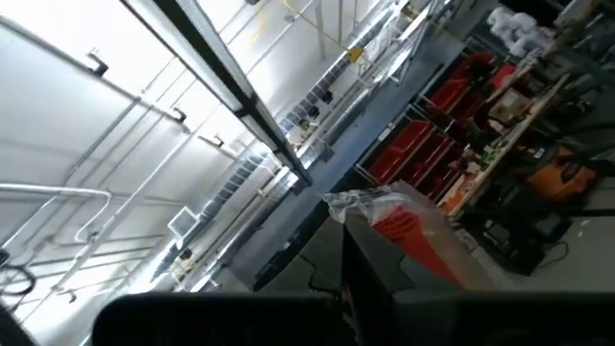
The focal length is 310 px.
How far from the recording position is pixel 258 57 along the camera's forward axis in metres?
2.93

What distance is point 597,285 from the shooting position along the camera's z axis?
1.76 metres

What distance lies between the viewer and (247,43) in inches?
105.44

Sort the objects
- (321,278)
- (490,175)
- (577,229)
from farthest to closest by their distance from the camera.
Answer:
(490,175) > (577,229) > (321,278)

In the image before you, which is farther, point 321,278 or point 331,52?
point 331,52

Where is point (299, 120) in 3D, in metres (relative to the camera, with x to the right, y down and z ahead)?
(-0.118, -0.737, 4.163)

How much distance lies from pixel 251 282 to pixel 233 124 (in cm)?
242.3

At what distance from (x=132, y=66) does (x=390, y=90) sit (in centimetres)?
340.9

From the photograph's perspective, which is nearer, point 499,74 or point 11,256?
point 11,256

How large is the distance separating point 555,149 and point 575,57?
94.9 cm

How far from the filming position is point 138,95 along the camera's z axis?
215.8 cm

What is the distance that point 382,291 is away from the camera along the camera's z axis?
62mm

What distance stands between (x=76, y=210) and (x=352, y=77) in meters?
3.43

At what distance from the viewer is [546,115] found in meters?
2.85

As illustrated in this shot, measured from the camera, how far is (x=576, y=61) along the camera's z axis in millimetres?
2751

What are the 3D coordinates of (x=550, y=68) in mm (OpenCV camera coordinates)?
(2257, -997, 2858)

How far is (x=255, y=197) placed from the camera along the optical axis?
435.6cm

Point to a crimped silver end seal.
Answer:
(370, 204)
